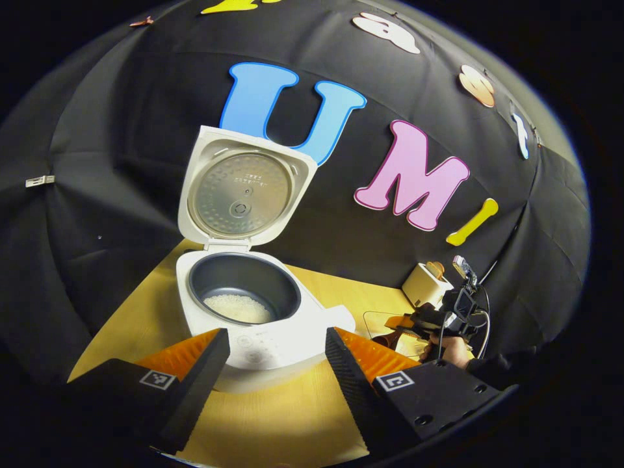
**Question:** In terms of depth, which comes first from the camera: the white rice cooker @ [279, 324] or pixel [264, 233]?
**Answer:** white rice cooker @ [279, 324]

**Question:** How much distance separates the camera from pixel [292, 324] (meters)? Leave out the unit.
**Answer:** 0.239

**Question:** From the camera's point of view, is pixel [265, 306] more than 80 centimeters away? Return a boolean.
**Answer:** False

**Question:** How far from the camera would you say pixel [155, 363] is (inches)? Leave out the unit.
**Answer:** 2.6

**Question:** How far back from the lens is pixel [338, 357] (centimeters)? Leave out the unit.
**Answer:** 10.9

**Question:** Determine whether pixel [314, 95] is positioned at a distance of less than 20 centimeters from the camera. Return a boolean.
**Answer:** False

